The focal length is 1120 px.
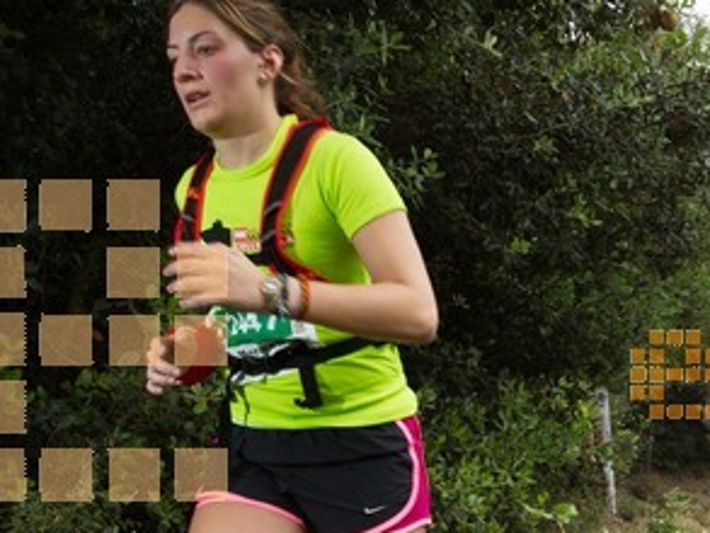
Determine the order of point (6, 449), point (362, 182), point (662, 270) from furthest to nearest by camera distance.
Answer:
1. point (662, 270)
2. point (6, 449)
3. point (362, 182)

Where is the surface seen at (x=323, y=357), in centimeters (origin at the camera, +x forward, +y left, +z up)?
(296, 8, -24)

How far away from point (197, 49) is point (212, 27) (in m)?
0.07

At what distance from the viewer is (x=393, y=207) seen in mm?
2854

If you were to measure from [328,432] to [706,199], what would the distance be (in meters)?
6.16

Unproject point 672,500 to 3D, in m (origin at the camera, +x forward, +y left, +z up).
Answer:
(5.14, -1.51, -1.11)

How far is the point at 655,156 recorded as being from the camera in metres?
6.81

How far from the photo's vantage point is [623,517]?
11114 millimetres

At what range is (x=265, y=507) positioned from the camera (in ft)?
9.93

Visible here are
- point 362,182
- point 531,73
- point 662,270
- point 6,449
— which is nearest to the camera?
point 362,182

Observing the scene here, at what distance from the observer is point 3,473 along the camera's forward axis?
16.1 ft

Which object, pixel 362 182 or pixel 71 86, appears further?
pixel 71 86

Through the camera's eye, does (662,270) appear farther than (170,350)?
Yes

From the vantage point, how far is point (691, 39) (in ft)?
22.9

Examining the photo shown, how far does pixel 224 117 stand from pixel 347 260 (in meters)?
0.48

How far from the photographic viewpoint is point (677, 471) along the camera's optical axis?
14412 millimetres

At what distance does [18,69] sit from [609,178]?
132 inches

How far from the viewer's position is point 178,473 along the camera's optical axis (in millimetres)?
5144

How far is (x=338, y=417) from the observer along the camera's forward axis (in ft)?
9.73

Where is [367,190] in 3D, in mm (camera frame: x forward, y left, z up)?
(2860, -37, 185)

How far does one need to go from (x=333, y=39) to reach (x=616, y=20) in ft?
8.62

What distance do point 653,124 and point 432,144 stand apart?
1.47m
